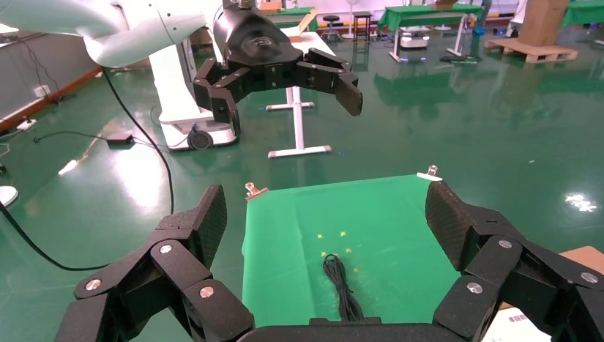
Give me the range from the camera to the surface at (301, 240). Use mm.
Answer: 789 mm
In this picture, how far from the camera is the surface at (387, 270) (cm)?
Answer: 70.1 cm
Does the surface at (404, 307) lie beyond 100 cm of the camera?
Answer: No
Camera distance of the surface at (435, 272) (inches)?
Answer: 27.2 in
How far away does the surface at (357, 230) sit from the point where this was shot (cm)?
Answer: 81.1 cm
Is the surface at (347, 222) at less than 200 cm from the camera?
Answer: Yes
